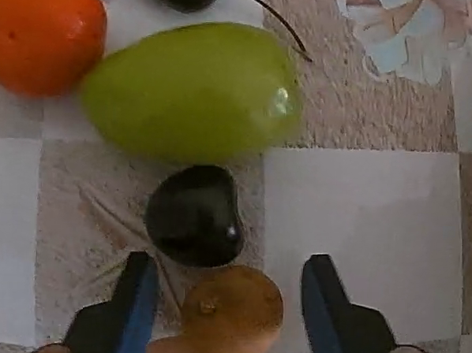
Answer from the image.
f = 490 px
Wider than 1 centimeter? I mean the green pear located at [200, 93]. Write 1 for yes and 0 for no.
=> 1
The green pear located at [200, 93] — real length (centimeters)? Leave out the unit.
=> 5.3
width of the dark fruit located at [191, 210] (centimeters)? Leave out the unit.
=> 2.4
